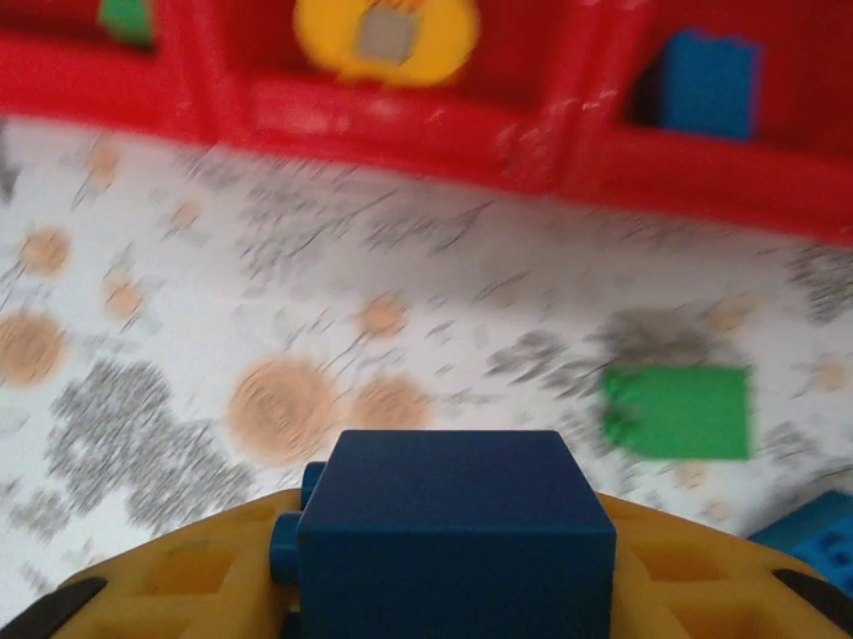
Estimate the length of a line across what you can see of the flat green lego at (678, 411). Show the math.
Real span ≈ 3.1 cm
Opposite edges: (678, 366), (678, 459)
Span in pixels = 459 - 366 = 93 px
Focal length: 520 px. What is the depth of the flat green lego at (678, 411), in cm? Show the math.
Depth = focal length × real span / span in pixels = 520 × 3.1 / 93 = 17.3 cm
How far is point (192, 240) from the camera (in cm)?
21.0
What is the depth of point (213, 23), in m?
0.152
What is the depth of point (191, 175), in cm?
21.2
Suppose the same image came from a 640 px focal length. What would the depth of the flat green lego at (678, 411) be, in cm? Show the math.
Depth = focal length × real span / span in pixels = 640 × 3.1 / 93 = 21.3 cm
